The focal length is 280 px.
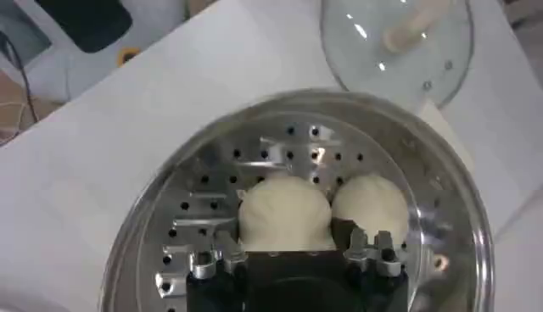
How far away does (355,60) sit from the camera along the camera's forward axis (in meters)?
0.434

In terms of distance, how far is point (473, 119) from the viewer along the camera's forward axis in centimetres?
49.5

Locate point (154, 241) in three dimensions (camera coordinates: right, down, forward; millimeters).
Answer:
(-98, 67, 228)

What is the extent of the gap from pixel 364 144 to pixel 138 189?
288 millimetres

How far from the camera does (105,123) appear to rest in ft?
1.160

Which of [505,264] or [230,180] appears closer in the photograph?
[230,180]

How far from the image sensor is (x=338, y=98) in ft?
0.630

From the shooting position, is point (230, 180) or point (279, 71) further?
point (279, 71)

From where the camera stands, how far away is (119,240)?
0.154 metres

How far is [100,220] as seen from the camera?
0.352 meters

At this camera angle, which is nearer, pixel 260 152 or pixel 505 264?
pixel 260 152

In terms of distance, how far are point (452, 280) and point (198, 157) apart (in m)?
0.254

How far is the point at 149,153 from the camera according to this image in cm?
36.7

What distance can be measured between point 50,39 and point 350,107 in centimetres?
94.9

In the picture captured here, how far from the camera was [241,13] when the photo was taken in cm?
39.5

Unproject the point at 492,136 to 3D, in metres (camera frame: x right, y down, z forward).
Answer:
(0.407, -0.043, 0.507)

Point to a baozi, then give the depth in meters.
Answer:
(284, 214), 0.186 meters

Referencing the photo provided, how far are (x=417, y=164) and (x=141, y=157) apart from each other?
327mm
